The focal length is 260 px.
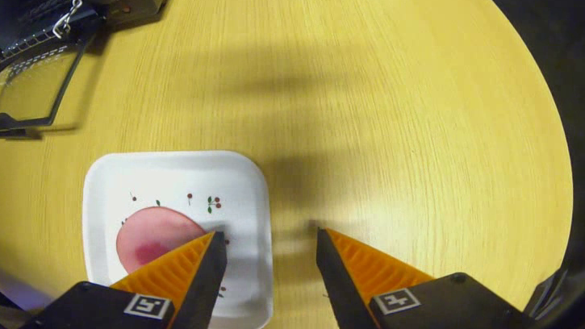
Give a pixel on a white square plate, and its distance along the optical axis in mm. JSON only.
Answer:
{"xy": [182, 181], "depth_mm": 175}

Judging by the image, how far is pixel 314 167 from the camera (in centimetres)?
17.8

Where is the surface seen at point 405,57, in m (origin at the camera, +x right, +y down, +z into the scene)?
(0.102, -0.102, 0.194)

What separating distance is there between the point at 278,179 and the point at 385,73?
12.8 centimetres

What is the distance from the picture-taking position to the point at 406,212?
170 mm

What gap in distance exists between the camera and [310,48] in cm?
19.6

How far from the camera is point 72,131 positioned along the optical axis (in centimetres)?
18.9

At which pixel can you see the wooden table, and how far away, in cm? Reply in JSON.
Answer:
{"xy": [352, 92], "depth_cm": 18.8}

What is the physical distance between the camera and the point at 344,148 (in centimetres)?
18.0

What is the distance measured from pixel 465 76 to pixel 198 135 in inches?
9.63

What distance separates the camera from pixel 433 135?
0.181m

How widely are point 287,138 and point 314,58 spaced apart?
8.0 centimetres

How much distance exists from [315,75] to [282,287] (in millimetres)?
182

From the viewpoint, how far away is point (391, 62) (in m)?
0.193

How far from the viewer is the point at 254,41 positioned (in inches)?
7.81

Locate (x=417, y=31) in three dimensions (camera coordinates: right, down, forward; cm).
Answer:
(12.7, -14.1, 20.0)
